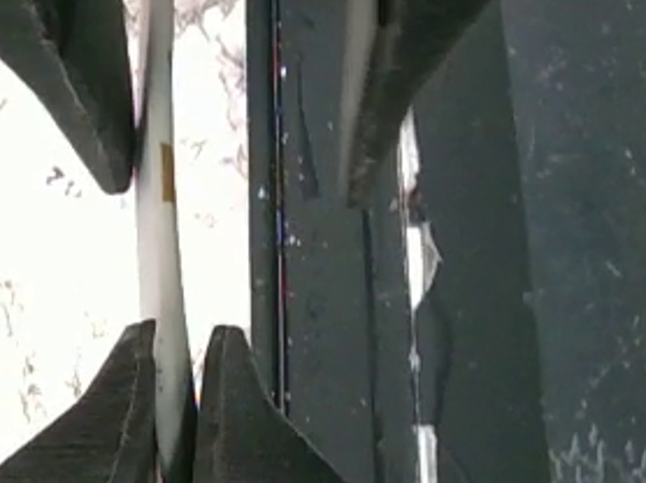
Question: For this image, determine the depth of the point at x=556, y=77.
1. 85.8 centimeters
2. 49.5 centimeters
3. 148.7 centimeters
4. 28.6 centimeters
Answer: 2

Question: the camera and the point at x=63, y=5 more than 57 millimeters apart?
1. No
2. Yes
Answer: 2

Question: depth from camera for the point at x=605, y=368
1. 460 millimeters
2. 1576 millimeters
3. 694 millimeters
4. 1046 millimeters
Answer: 1

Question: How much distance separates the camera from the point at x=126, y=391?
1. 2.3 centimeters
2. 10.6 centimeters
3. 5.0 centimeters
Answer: 2

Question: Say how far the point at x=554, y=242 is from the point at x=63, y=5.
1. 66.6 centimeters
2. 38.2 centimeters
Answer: 2

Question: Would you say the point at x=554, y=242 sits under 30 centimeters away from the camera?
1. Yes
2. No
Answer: 2

